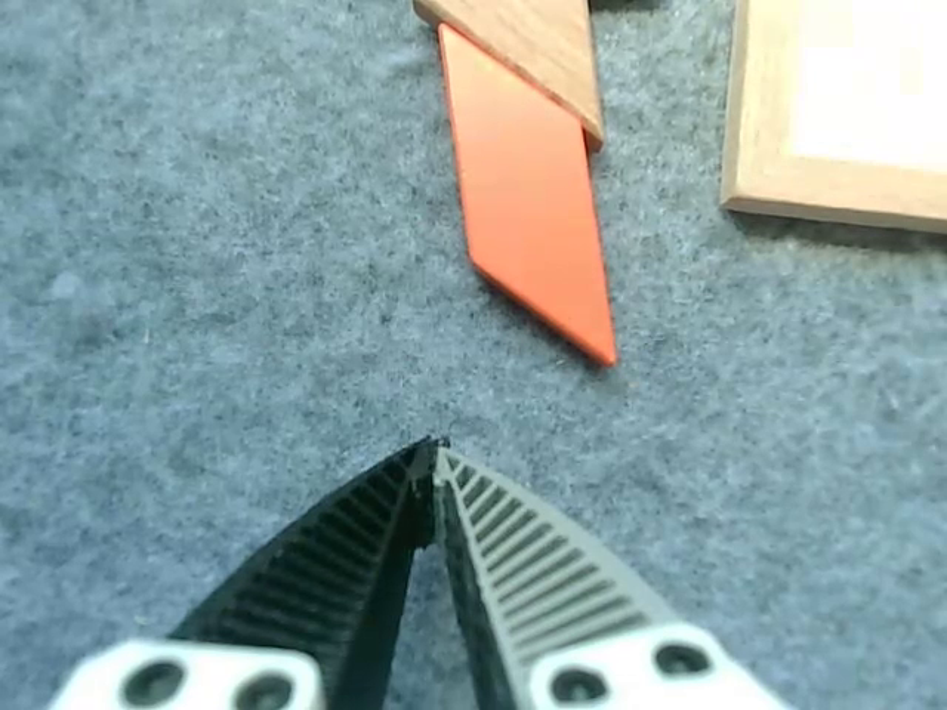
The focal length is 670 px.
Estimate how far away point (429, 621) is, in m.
0.129
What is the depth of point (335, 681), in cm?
7.5
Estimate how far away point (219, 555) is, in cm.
13.3
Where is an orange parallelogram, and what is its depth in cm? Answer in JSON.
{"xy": [527, 200], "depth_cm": 12.8}
